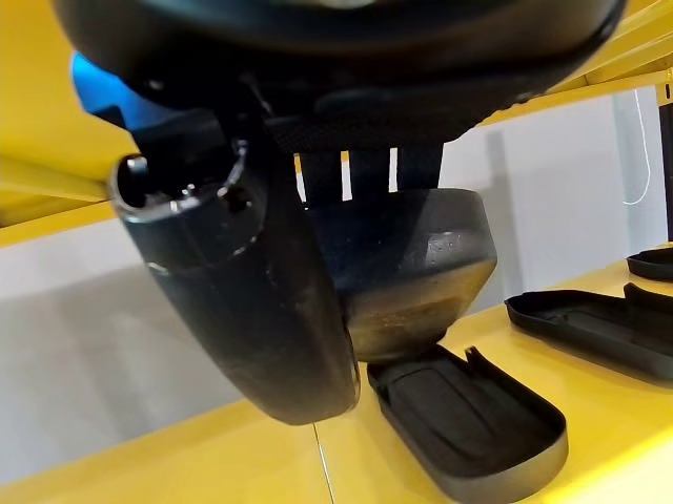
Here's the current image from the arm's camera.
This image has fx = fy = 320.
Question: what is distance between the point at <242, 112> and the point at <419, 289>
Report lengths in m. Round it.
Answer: I get 0.06 metres.

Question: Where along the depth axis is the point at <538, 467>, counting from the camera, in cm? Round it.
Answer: Depth: 28 centimetres.

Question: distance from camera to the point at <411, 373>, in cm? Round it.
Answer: 48 centimetres from the camera.

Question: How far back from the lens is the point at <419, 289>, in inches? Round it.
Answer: About 3 inches.

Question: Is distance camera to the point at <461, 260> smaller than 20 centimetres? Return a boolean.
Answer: True

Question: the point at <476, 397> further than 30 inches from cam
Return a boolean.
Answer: False

